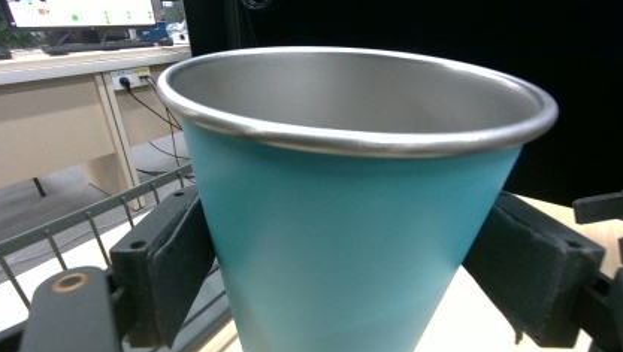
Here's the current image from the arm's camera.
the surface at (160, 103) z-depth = 1602 mm
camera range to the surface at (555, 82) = 740 mm
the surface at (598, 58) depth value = 679 mm
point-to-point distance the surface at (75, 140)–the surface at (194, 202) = 1617 mm
